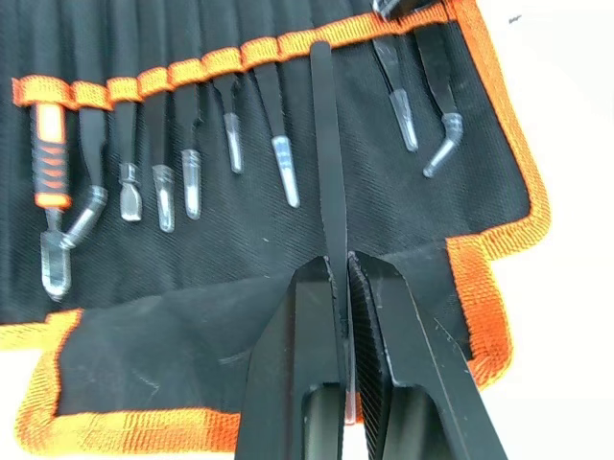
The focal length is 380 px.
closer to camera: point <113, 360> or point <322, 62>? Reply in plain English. Of point <113, 360> and point <322, 62>, the one in front from the camera's view is point <113, 360>.
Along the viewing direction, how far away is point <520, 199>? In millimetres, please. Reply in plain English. From the lens, point <520, 199> is about 118 millimeters away.
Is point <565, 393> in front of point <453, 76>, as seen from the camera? yes
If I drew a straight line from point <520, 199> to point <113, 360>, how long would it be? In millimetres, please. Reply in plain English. As the crow flies, point <520, 199> to point <113, 360> is 138 millimeters.
